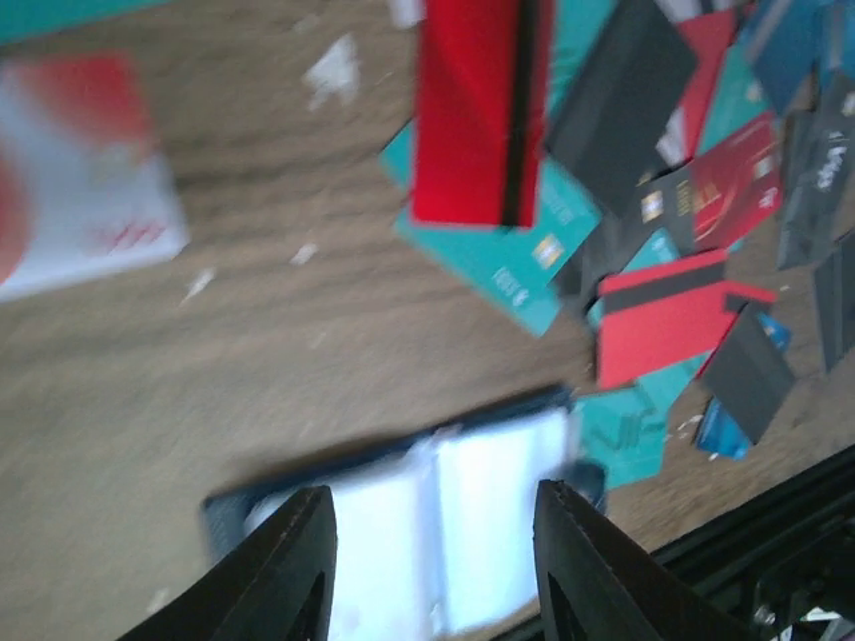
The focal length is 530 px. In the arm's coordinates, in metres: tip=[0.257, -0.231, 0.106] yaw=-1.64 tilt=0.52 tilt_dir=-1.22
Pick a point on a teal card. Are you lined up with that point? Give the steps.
Teal card: pixel (34, 20)
Spot straight below the gripper: (303, 369)
Offset right in the image ≈ -0.061 m
Offset up in the image ≈ 0.101 m
Image right, in the arm's axes = (cos(yaw), sin(yaw)) = (cos(-1.64), sin(-1.64)) = (-0.069, -0.998)
Image up, in the arm's axes = (-sin(yaw), cos(yaw)) = (0.998, -0.069)
Move = offset right × image right + offset up × image up = -0.061 × (-0.069, -0.998) + 0.101 × (0.998, -0.069) = (0.105, 0.054) m
Target = tip + move = (0.257, -0.231) + (0.105, 0.054) = (0.362, -0.177) m
Distance to move = √(0.105² + 0.054²) = 0.118 m
Lined up (within 0.02 m)? 0.118 ≥ 0.02, so no
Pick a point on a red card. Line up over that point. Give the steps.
Red card: pixel (482, 47)
Spot straight below the gripper: (303, 369)
Offset right in the image ≈ 0.069 m
Offset up in the image ≈ 0.109 m
Image right, in the arm's axes = (cos(yaw), sin(yaw)) = (cos(-1.64), sin(-1.64)) = (-0.069, -0.998)
Image up, in the arm's axes = (-sin(yaw), cos(yaw)) = (0.998, -0.069)
Move = offset right × image right + offset up × image up = 0.069 × (-0.069, -0.998) + 0.109 × (0.998, -0.069) = (0.104, -0.076) m
Target = tip + move = (0.257, -0.231) + (0.104, -0.076) = (0.361, -0.307) m
Distance to move = √(0.104² + (-0.076)²) = 0.129 m
Lined up before the move (within 0.02 m)? 0.129 ≥ 0.02, so no
